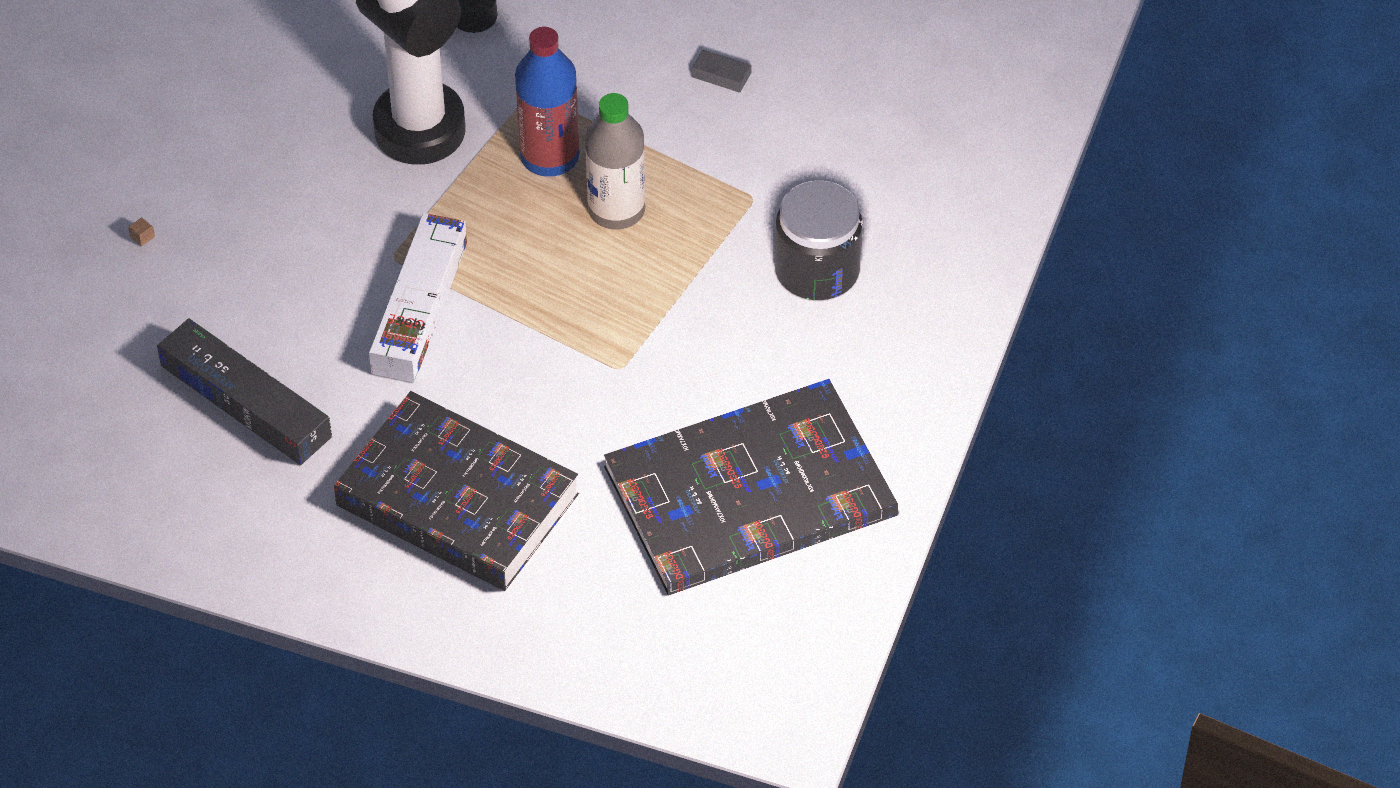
What's the camera depth reading for the bottle near (547, 106) (metres)? No need to be exact.
Answer: roughly 3.9 metres
Is the spot at pixel (1059, 539) or the box near (418, 298) the nearer one?
Answer: the box near (418, 298)
How far does the camera sit from the block near (141, 231) (metres)? No need to be exact.
Answer: roughly 3.9 metres
In this picture, how far from the camera is the spot at pixel (1001, 267) (metres)? No need to be exact.
Answer: roughly 3.9 metres
What is the distance between the camera and the spot at pixel (257, 550) (metres)? No need to be exact.
Answer: roughly 3.7 metres
What distance is the spot at pixel (1333, 543) from the camera at (metres)? No need to be exact.
Answer: roughly 4.5 metres
How much distance lies between the spot at pixel (1001, 267) and the box near (418, 298), point to point (metres)? No need to be exact.
Answer: roughly 0.6 metres
